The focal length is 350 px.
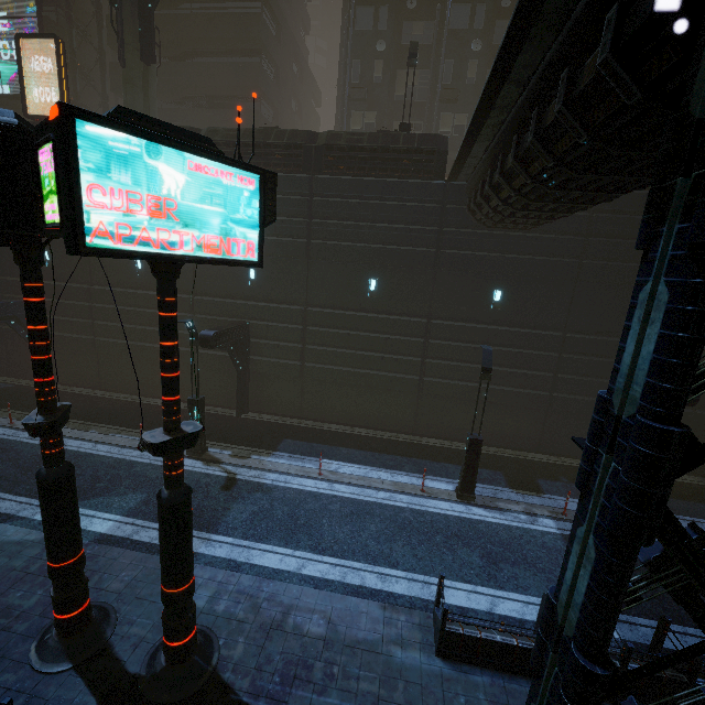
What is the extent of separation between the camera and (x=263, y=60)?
26.5m

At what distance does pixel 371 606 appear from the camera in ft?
28.2

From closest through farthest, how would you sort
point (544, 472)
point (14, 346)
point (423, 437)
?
point (544, 472)
point (423, 437)
point (14, 346)

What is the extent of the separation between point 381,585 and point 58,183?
10352mm

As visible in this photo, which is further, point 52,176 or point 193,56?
point 193,56

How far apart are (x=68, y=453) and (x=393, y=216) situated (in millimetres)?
16546

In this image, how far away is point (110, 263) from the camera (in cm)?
1861

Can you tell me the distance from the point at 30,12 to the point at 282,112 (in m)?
19.3

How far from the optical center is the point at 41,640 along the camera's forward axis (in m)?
7.13

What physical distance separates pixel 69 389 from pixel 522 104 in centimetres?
2451

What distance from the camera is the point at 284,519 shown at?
444 inches

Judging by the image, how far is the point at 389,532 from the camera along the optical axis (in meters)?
11.1

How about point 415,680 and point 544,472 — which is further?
point 544,472

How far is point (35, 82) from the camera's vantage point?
27516 millimetres

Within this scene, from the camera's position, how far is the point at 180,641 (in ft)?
21.8

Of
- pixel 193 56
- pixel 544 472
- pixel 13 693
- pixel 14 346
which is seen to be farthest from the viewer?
pixel 193 56

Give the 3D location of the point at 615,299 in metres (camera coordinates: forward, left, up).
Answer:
(15.26, -11.37, 2.31)

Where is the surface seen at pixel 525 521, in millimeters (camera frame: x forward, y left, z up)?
(12125, -5968, -5816)

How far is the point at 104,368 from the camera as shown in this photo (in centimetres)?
2008

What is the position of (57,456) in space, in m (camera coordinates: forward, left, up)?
(6.39, 5.34, -1.89)

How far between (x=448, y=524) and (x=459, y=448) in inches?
225

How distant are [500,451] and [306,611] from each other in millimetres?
12066

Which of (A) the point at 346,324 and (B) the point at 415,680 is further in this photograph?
(A) the point at 346,324
